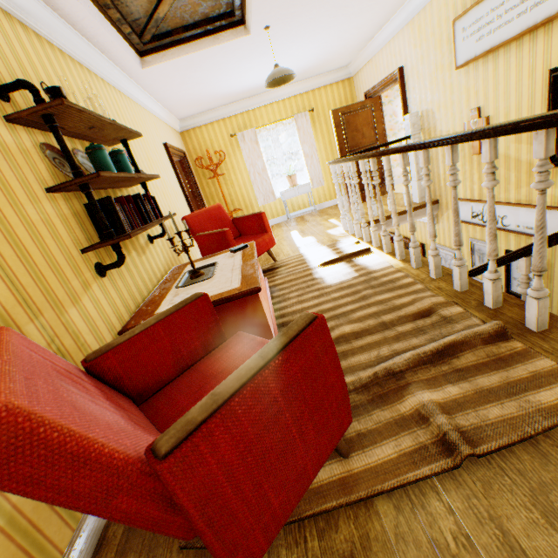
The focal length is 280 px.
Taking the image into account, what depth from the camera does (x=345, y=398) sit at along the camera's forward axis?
116 centimetres

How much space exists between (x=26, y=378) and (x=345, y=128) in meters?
7.31

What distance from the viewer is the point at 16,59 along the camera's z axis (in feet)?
6.37

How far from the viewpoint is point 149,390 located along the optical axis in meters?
1.45

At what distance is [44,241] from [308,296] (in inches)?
91.0

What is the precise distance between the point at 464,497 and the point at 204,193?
7.83 m

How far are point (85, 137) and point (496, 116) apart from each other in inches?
189

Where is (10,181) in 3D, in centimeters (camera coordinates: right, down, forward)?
(-151, -55, 157)

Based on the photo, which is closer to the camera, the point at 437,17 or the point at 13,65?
the point at 13,65

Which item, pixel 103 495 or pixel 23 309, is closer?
pixel 103 495

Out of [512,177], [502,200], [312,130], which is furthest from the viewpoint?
[312,130]

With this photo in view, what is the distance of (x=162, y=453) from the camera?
669 mm

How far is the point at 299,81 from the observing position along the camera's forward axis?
697 cm

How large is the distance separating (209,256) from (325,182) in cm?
553

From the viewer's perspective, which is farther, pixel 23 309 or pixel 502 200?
pixel 502 200

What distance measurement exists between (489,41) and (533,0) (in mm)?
558

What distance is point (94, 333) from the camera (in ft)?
6.06

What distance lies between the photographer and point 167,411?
130cm

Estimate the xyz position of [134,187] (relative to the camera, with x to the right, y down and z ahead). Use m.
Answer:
(-1.69, -1.07, 3.26)

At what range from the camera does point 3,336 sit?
93 centimetres

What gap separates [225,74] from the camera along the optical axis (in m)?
5.05

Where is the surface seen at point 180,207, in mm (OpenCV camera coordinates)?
(-1746, -1254, 4922)

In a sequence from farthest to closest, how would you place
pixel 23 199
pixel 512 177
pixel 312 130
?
pixel 312 130, pixel 512 177, pixel 23 199
